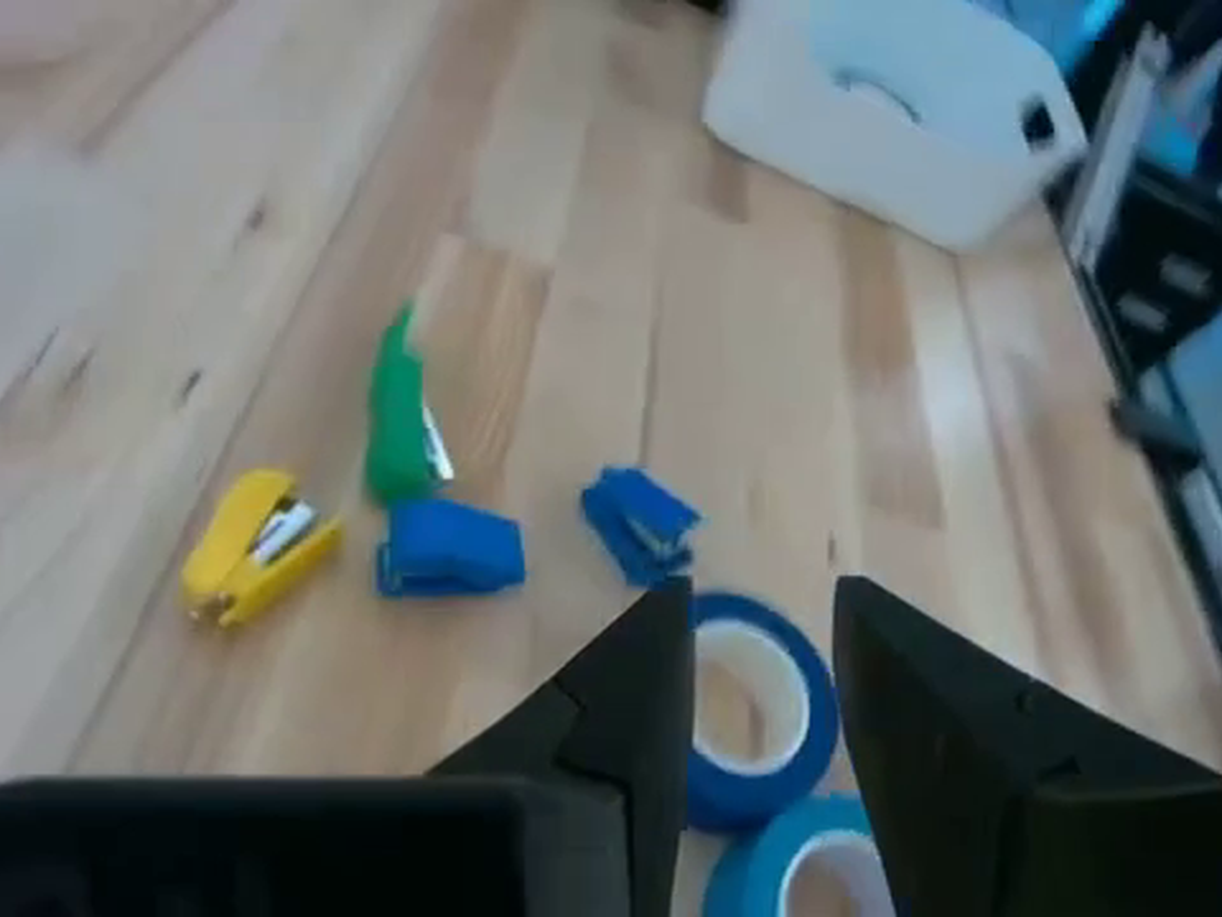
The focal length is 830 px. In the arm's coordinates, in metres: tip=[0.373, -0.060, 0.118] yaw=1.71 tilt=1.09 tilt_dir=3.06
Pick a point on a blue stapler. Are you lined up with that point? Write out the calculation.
Blue stapler: at (640, 518)
Where the gripper would land if lowered straight down: (522, 862)
Offset right in the picture ≈ 0.018 m
Offset up in the picture ≈ 0.094 m
Picture right, in the arm's axes = (cos(yaw), sin(yaw)) = (cos(1.71), sin(1.71)) = (-0.139, 0.990)
Picture up, in the arm's axes = (-sin(yaw), cos(yaw)) = (-0.990, -0.139)
Move = offset right · picture right + offset up · picture up = 0.018 · (-0.139, 0.990) + 0.094 · (-0.990, -0.139) = (-0.096, 0.005) m
New position = tip + move = (0.373, -0.060) + (-0.096, 0.005) = (0.277, -0.055) m
Distance to move = √((-0.096)² + 0.005²) = 0.096 m
Lined up (within 0.02 m)? 0.096 ≥ 0.02, so no
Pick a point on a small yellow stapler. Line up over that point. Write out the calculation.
Small yellow stapler: at (271, 538)
Where the gripper would land if lowered straight down: (522, 862)
Offset right in the picture ≈ -0.079 m
Offset up in the picture ≈ 0.065 m
Picture right, in the arm's axes = (cos(yaw), sin(yaw)) = (cos(1.71), sin(1.71)) = (-0.139, 0.990)
Picture up, in the arm's axes = (-sin(yaw), cos(yaw)) = (-0.990, -0.139)
Move = offset right · picture right + offset up · picture up = -0.079 · (-0.139, 0.990) + 0.065 · (-0.990, -0.139) = (-0.053, -0.087) m
New position = tip + move = (0.373, -0.060) + (-0.053, -0.087) = (0.320, -0.147) m
Distance to move = √((-0.053)² + (-0.087)²) = 0.102 m
Lined up before moving (within 0.02 m)? 0.102 ≥ 0.02, so no
